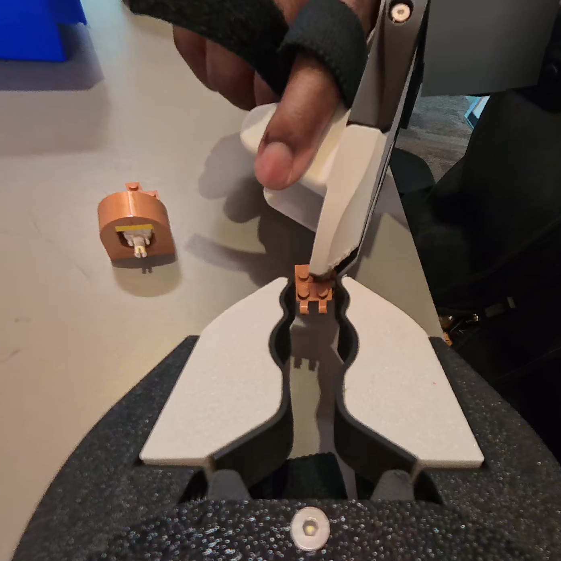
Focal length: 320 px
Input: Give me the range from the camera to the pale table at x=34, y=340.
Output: About 15.6 centimeters.
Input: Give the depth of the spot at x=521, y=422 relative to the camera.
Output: 6.2 centimeters from the camera.
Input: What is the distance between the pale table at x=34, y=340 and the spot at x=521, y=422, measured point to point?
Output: It comes to 18.6 centimeters.
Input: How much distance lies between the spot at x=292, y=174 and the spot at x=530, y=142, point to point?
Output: I'd say 18.3 centimeters.
